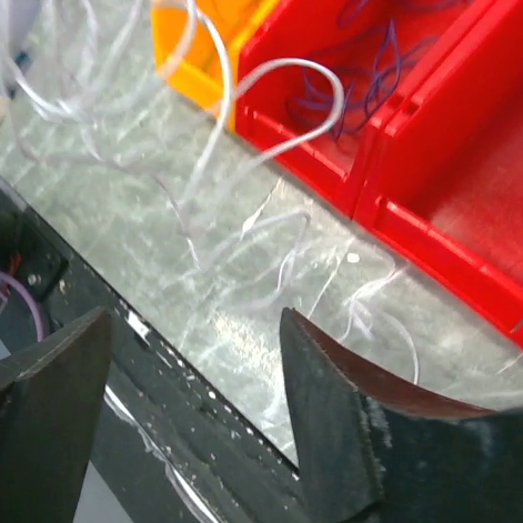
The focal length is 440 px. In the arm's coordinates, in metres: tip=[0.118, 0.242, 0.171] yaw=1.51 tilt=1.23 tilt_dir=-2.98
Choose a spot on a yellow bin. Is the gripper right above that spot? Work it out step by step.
Yellow bin: at (193, 71)
Going straight down, the gripper lands at: (341, 355)
Offset right in the picture: about -0.088 m
Offset up in the picture: about 0.229 m
Picture right, in the arm's axes = (cos(yaw), sin(yaw)) = (cos(1.51), sin(1.51)) = (0.061, 0.998)
Picture up, in the arm's axes = (-sin(yaw), cos(yaw)) = (-0.998, 0.061)
Move = offset right * picture right + offset up * picture up = -0.088 * (0.061, 0.998) + 0.229 * (-0.998, 0.061) = (-0.234, -0.074) m
Goal = tip + move = (0.118, 0.242) + (-0.234, -0.074) = (-0.116, 0.168) m
Distance to move = sqrt((-0.234)^2 + (-0.074)^2) = 0.245 m
Lined up (within 0.02 m)? 0.245 >= 0.02, so no
